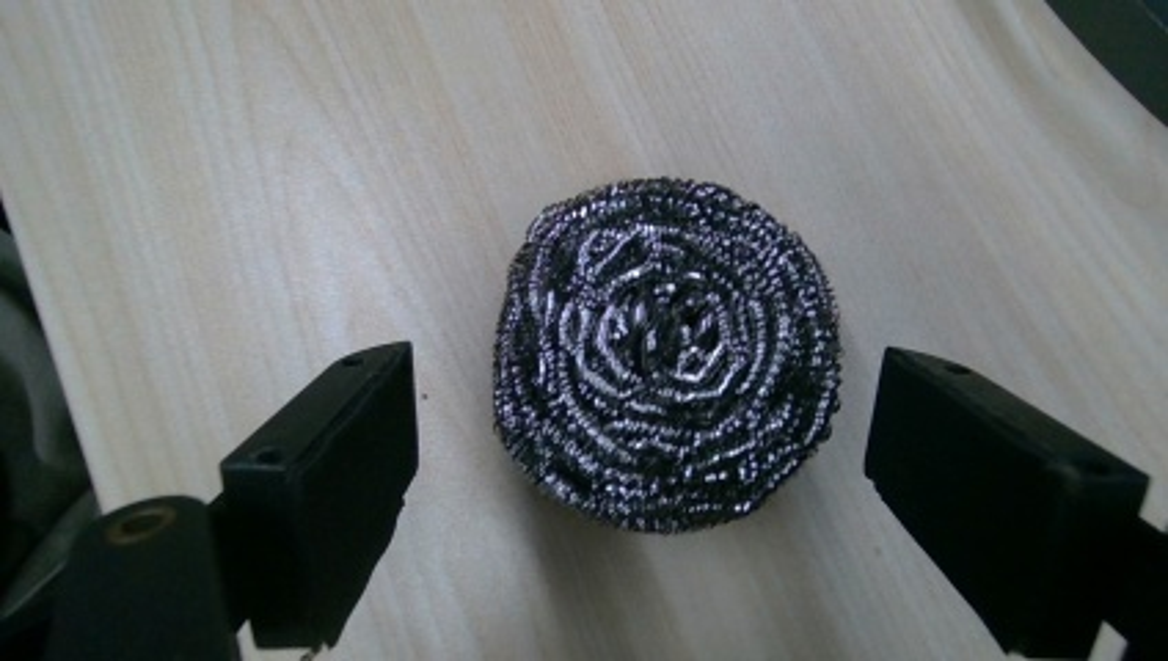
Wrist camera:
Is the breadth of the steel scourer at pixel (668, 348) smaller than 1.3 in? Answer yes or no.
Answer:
No.
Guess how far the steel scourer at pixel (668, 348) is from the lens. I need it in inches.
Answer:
3.6 in.
